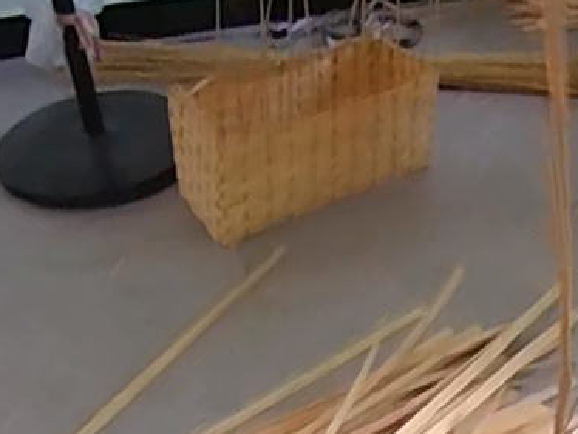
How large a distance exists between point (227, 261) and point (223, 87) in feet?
0.957

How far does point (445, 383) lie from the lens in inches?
43.36

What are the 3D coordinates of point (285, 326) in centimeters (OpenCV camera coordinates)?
(-0.6, 16.4, 128.5)

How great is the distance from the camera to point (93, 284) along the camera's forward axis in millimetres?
1383

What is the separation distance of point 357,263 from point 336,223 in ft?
0.344

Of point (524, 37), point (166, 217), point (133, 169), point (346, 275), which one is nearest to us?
point (346, 275)

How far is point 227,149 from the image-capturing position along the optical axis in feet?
4.393

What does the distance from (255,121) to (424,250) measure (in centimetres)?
37.6

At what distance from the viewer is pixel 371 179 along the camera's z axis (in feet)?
4.892

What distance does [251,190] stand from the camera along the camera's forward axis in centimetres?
138.3

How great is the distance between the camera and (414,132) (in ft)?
4.944

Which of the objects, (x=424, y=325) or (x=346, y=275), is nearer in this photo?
(x=424, y=325)

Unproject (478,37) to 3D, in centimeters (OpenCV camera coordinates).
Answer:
(45.4, -43.0, 206.7)

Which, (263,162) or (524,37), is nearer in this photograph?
(263,162)

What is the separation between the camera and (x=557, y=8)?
84.81 inches

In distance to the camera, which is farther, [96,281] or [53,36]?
[53,36]

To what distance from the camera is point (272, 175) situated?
1411 mm

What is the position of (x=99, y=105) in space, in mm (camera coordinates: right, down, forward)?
(-354, -208, 1639)

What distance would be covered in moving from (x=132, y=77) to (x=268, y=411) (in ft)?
2.688

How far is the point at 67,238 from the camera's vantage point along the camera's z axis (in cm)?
141.4

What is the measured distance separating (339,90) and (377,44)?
11.0 cm

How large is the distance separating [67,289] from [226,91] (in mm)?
415

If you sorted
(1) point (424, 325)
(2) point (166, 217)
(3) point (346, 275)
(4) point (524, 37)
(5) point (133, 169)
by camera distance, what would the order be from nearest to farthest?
(1) point (424, 325), (3) point (346, 275), (2) point (166, 217), (5) point (133, 169), (4) point (524, 37)
